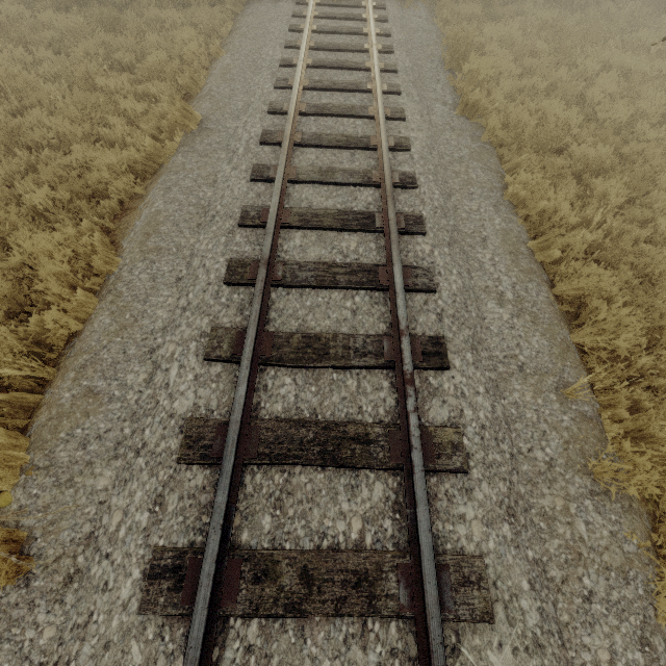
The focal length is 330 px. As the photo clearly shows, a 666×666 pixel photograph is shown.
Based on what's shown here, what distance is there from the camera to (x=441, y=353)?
11.4 feet

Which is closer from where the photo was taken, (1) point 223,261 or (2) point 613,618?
(2) point 613,618

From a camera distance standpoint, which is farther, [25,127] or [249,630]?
[25,127]

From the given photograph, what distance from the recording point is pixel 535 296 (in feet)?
13.9

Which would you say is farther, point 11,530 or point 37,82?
point 37,82

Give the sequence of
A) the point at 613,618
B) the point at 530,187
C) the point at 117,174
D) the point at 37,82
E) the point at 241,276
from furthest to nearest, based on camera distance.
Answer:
1. the point at 37,82
2. the point at 117,174
3. the point at 530,187
4. the point at 241,276
5. the point at 613,618

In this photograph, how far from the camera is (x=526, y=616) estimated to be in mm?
2422

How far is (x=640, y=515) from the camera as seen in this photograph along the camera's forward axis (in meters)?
3.04

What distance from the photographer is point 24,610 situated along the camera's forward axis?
245cm

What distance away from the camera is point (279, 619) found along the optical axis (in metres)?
2.35

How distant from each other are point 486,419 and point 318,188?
3823 millimetres

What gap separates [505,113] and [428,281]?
541cm

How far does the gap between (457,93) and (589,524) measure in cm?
793

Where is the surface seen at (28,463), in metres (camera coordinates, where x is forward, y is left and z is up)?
(3.00, 2.74, -1.18)

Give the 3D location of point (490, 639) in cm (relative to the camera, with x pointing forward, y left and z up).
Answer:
(233, -110, -214)

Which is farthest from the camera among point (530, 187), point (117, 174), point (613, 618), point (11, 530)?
point (117, 174)

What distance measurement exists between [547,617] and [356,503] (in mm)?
1601

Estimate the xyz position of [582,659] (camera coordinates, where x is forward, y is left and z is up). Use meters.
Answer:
(2.41, -1.80, -2.36)

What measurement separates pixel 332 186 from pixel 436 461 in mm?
3991

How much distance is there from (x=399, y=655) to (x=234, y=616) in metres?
1.16

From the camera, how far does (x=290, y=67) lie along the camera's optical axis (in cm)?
704

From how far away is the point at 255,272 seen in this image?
395 cm

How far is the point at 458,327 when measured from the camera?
3.72 metres
